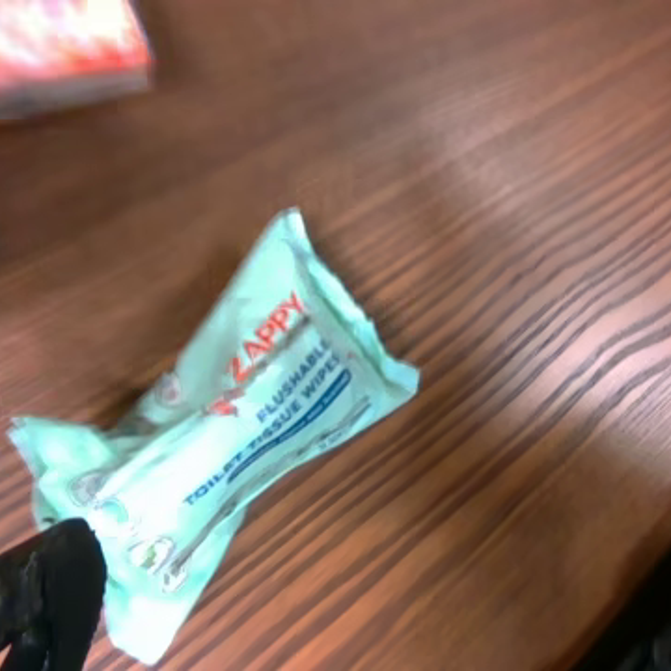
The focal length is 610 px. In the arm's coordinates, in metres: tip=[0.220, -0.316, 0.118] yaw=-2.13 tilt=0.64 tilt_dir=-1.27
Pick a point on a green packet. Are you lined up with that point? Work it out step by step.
Green packet: pixel (286, 379)
Where the gripper would land if it went straight down: (274, 453)
Gap right in the image ~ 0.003 m
Gap up in the image ~ 0.022 m
Image right, in the arm's axes = (cos(yaw), sin(yaw)) = (cos(-2.13), sin(-2.13)) = (-0.531, -0.848)
Image up, in the arm's axes = (-sin(yaw), cos(yaw)) = (0.848, -0.531)
Move = gap right * image right + gap up * image up = 0.003 * (-0.531, -0.848) + 0.022 * (0.848, -0.531) = (0.017, -0.014) m
Goal = tip + move = (0.220, -0.316) + (0.017, -0.014) = (0.237, -0.330) m
Length of the move = sqrt(0.017**2 + (-0.014)**2) = 0.022 m
Lined up (within 0.02 m)? 0.022 >= 0.02, so no
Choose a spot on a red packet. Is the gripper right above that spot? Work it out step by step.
Red packet: pixel (32, 56)
Where the gripper would land if it went straight down: (274, 453)
Gap right in the image ~ -0.065 m
Gap up in the image ~ 0.109 m
Image right, in the arm's axes = (cos(yaw), sin(yaw)) = (cos(-2.13), sin(-2.13)) = (-0.531, -0.848)
Image up, in the arm's axes = (-sin(yaw), cos(yaw)) = (0.848, -0.531)
Move = gap right * image right + gap up * image up = -0.065 * (-0.531, -0.848) + 0.109 * (0.848, -0.531) = (0.127, -0.003) m
Goal = tip + move = (0.220, -0.316) + (0.127, -0.003) = (0.347, -0.319) m
Length of the move = sqrt(0.127**2 + (-0.003)**2) = 0.127 m
Lined up (within 0.02 m)? 0.127 >= 0.02, so no
